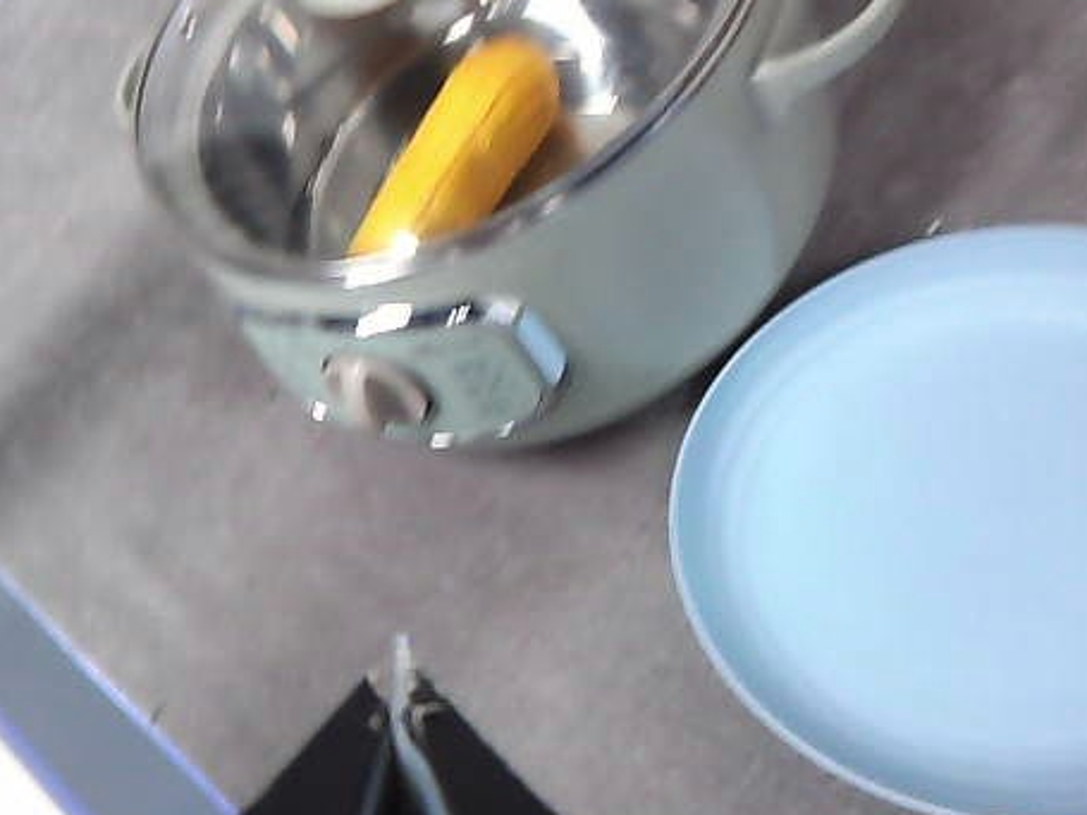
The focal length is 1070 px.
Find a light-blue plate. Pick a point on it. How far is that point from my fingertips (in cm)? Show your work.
Where the fingertips would meet: at (395, 701), depth ≈ 13.4 cm
Light-blue plate: at (949, 519), depth ≈ 35.4 cm
Forward = object depth - fingertip depth = 35.4 - 13.4 = 22.0 cm
Right of the fingertips ≈ 18.1 cm
Down from the fingertips ≈ -1.7 cm
Distance = sqrt(forward^2 + right^2 + down^2) = sqrt(22.0^2 + 18.1^2 + (-1.7)^2) = 28.5 cm
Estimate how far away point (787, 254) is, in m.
0.384
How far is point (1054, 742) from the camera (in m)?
0.317
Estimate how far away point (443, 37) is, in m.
0.463
